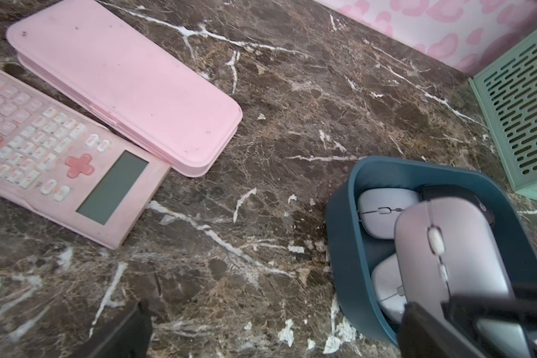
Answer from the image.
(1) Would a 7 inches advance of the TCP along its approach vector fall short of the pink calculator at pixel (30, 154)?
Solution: no
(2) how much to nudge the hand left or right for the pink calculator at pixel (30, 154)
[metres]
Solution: 0.187 to the left
